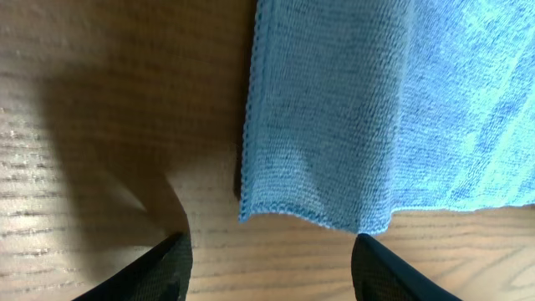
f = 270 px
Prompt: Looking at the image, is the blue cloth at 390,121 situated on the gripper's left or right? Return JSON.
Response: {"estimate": "right"}

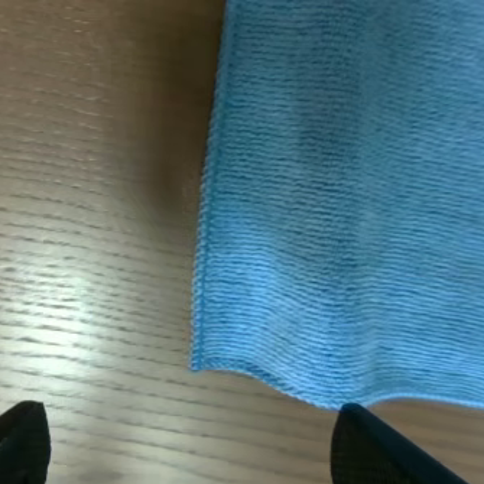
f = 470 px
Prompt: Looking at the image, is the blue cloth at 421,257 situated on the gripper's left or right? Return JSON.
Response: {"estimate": "right"}

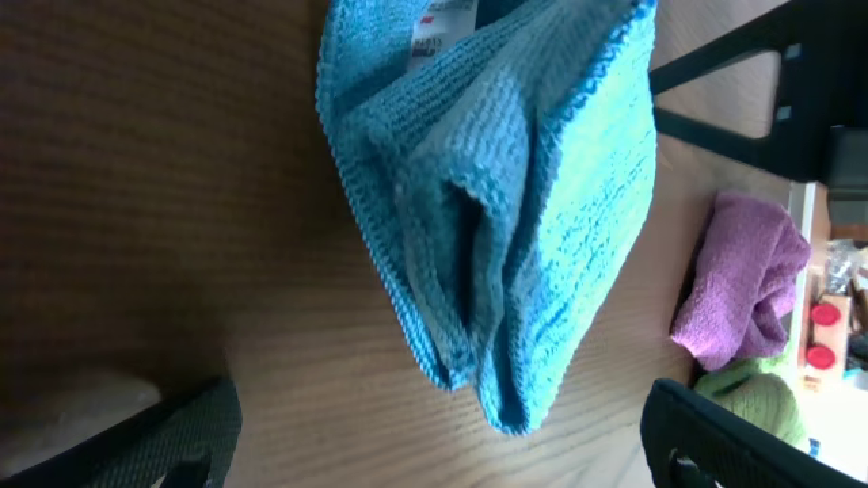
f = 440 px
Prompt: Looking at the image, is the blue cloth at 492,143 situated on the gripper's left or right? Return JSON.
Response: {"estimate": "right"}

